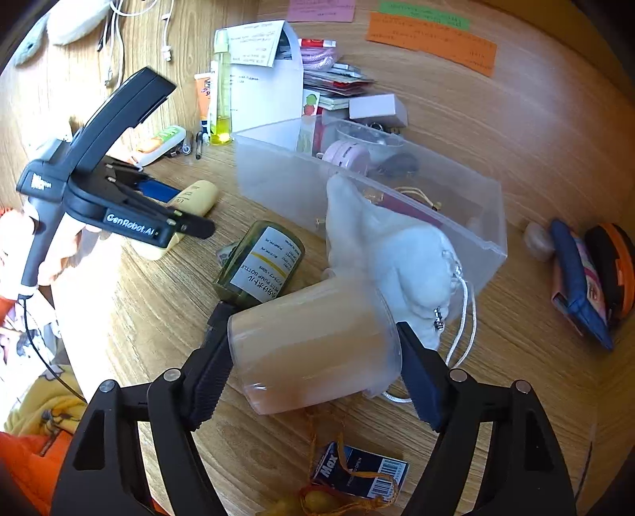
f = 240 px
**depth of the frosted plastic cup at [313, 336]
(Unit: cm) Leave out the unit.**
9.1

**please estimate depth for the dark green pump bottle at [262, 262]
(Unit: cm) Leave out the unit.**
13.6

**How far is the small Max box at [357, 465] from where the picture was taken? (Unit: cm) Leave out the unit.**
9.3

**What's the range from the camera to the white cloth pouch at [397, 258]? (Unit: cm) Leave out the unit.**
11.5

**Is the surface at [146, 275] further back in the scene than the surface at [399, 160]? True or false?**
False

